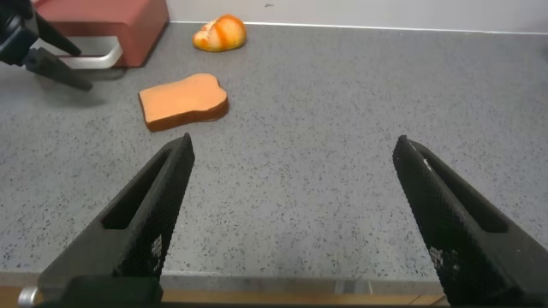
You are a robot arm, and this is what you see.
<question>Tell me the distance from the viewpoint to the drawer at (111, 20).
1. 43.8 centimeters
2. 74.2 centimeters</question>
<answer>1</answer>
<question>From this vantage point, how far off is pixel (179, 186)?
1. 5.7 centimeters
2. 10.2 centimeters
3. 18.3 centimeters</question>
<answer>2</answer>
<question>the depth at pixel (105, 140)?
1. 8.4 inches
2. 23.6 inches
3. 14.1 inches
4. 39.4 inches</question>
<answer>3</answer>
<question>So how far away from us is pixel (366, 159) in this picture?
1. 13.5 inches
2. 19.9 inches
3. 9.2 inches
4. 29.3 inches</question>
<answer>1</answer>
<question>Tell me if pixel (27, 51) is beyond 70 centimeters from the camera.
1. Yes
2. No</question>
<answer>2</answer>
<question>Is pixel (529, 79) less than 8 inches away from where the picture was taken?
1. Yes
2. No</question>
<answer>2</answer>
